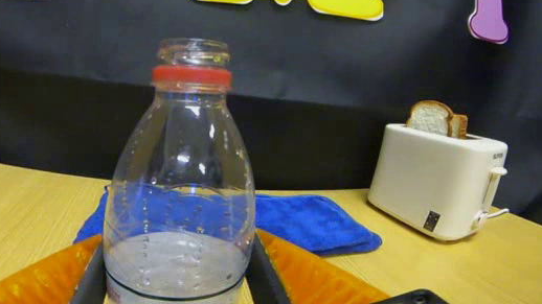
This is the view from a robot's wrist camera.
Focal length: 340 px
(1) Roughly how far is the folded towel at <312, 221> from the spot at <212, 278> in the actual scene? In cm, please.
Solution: 29.0
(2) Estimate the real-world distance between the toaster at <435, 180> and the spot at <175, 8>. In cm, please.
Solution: 44.1
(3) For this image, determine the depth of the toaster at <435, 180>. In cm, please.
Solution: 39.7
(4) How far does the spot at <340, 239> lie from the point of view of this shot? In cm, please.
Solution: 35.4
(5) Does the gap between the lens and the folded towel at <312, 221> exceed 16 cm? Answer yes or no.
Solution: Yes.
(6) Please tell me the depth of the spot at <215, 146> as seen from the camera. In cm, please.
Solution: 10.7
